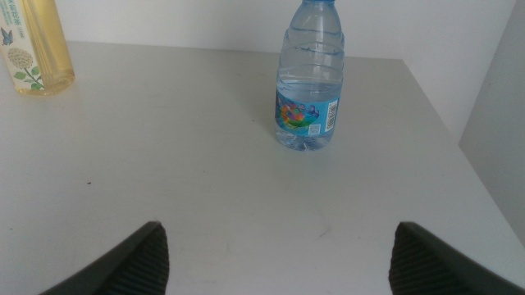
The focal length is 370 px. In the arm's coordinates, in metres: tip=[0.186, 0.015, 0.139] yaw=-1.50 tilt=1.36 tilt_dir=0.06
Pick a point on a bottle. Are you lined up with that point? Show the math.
Bottle: pixel (312, 52)
Spot straight below the gripper: below the picture
Gap right in the picture ≈ 0.039 m
Gap up in the picture ≈ 0.245 m
Picture right, in the arm's axes = (cos(yaw), sin(yaw)) = (cos(-1.50), sin(-1.50)) = (0.071, -0.997)
Picture up, in the arm's axes = (-sin(yaw), cos(yaw)) = (0.997, 0.071)
Move = gap right × picture right + gap up × picture up = 0.039 × (0.071, -0.997) + 0.245 × (0.997, 0.071) = (0.247, -0.021) m
Goal = tip + move = (0.186, 0.015) + (0.247, -0.021) = (0.433, -0.006) m
Length of the move = √(0.247² + (-0.021)²) = 0.248 m
Lined up (within 0.02 m)? 0.248 ≥ 0.02, so no
